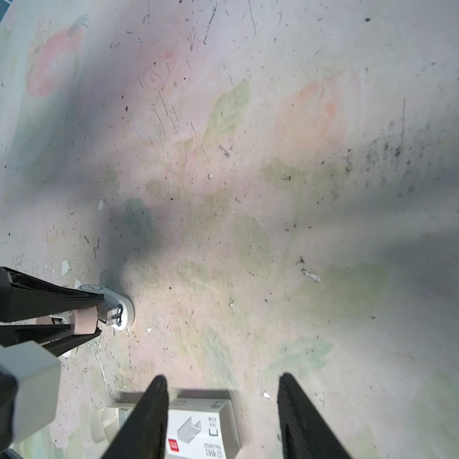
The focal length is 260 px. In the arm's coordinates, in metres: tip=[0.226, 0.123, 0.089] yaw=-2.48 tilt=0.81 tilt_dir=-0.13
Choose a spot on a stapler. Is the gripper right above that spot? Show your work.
Stapler: at (124, 314)
Spot straight below the gripper: (292, 337)
Error right in the image ≈ -0.151 m
Error up in the image ≈ -0.002 m
Image right, in the arm's axes = (cos(yaw), sin(yaw)) = (cos(-2.48), sin(-2.48)) = (-0.789, -0.614)
Image up, in the arm's axes = (-sin(yaw), cos(yaw)) = (0.614, -0.789)
Move = error right × image right + error up × image up = -0.151 × (-0.789, -0.614) + (-0.002) × (0.614, -0.789) = (0.118, 0.094) m
New position = tip + move = (0.226, 0.123) + (0.118, 0.094) = (0.344, 0.217) m
Length of the move = √(0.118² + 0.094²) = 0.151 m
Lined up (within 0.02 m)? 0.151 ≥ 0.02, so no
